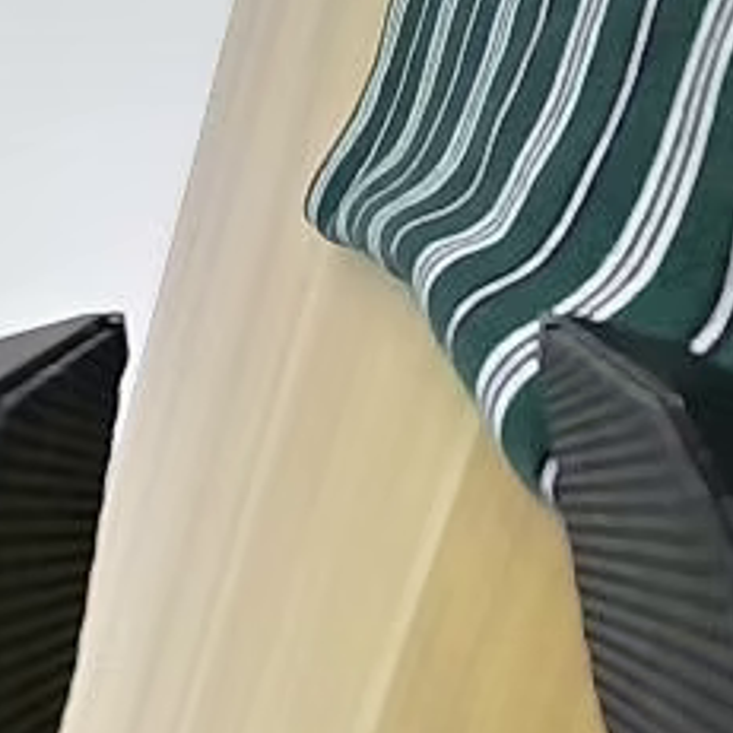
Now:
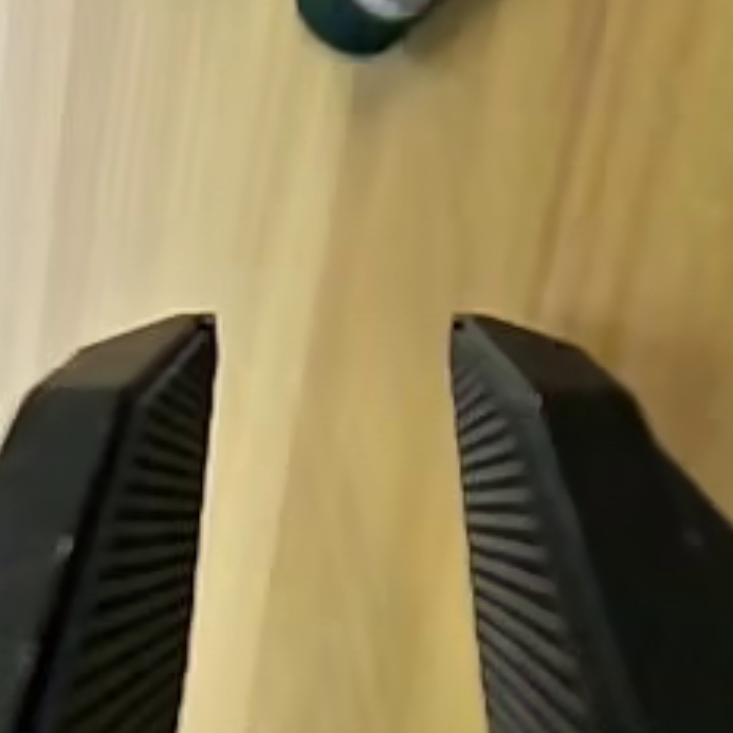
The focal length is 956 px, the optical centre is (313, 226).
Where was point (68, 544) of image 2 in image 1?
on the gripper
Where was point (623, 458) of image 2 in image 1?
on the gripper
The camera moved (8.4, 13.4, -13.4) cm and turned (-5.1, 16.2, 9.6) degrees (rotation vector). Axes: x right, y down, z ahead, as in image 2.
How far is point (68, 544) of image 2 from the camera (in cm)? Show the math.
Match in image 1: it moves with the camera, so can't triangulate
Estimated depth ≈ 6.2 cm
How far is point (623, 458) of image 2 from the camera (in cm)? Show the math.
Match in image 1: it moves with the camera, so can't triangulate
Estimated depth ≈ 7.0 cm
